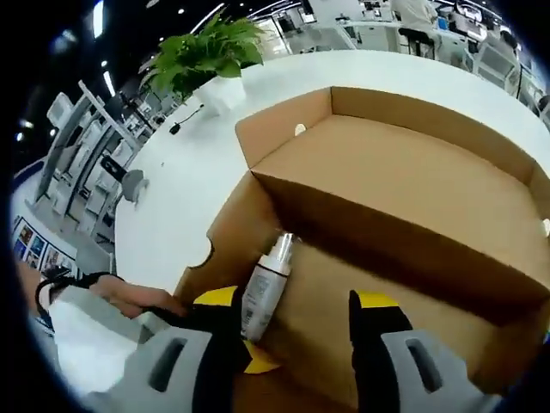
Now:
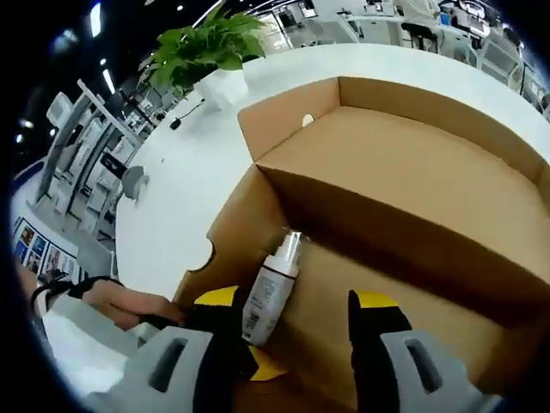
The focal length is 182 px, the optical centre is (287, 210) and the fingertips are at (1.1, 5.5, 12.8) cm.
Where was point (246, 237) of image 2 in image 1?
[242, 238]
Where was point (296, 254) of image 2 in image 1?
[288, 254]
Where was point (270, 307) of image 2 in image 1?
[263, 303]
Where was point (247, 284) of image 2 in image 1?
[243, 282]
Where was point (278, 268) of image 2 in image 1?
[271, 267]
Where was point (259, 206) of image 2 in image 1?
[255, 209]
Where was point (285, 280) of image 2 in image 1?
[278, 278]
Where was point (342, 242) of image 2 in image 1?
[330, 242]
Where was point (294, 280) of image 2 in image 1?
[286, 278]
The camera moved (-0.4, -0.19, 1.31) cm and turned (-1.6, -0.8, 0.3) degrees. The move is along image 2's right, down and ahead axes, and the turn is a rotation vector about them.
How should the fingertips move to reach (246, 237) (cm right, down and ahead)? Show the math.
In image 1: (242, 238)
Lens distortion: small
Without the rotation = (242, 238) rotated by (1.6, 0.8, -0.3) degrees = (245, 233)
Disparity in y = 233 − 237 = -4 px, too small to triangulate
Estimated depth ≈ 13.4 cm
Right of the camera = (x − centre x) × depth ÷ focal length = (246 − 287) × 13.4 ÷ 182 = -3.0 cm
Down from the camera = (y − centre y) × depth ÷ focal length = (237 − 210) × 13.4 ÷ 182 = 2.0 cm
Offset = (right, down, depth) − fingertips = (-3.0, 2.0, 13.4) − (1.1, 5.5, 12.8) = (-4.1, -3.5, 0.6) cm
Would closing now pinch that exact spot? no
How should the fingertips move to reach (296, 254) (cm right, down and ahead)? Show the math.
In image 1: (288, 254)
Lens distortion: small
Without the rotation = (288, 254) rotated by (1.6, 0.8, -0.3) degrees = (291, 249)
Disparity in x = 291 − 296 = -5 px, too small to triangulate
Estimated depth ≈ 16.0 cm
Right of the camera = (x − centre x) × depth ÷ focal length = (296 − 287) × 16.0 ÷ 182 = 0.8 cm
Down from the camera = (y − centre y) × depth ÷ focal length = (254 − 210) × 16.0 ÷ 182 = 3.9 cm
Offset = (right, down, depth) − fingertips = (0.8, 3.9, 16.0) − (1.1, 5.5, 12.8) = (-0.3, -1.6, 3.2) cm
Would closing now pinch that exact spot? no
